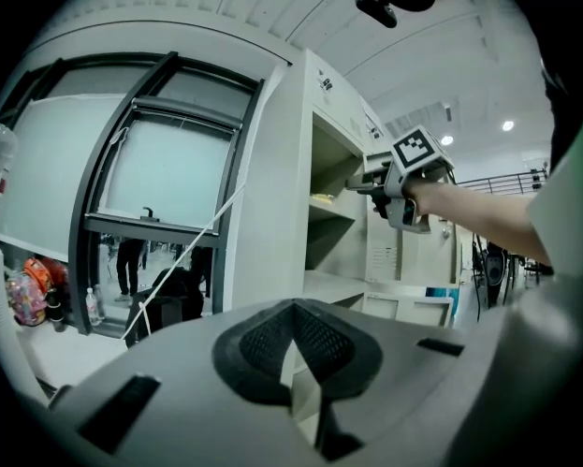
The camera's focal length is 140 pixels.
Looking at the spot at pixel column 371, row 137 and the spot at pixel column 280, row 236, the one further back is the spot at pixel column 371, row 137.
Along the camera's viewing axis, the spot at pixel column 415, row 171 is one hundred sixty-seven millimetres out.
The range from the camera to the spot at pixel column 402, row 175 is one hundred seventy-one millimetres.
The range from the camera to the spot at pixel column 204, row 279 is seven hundred eighty-six millimetres.
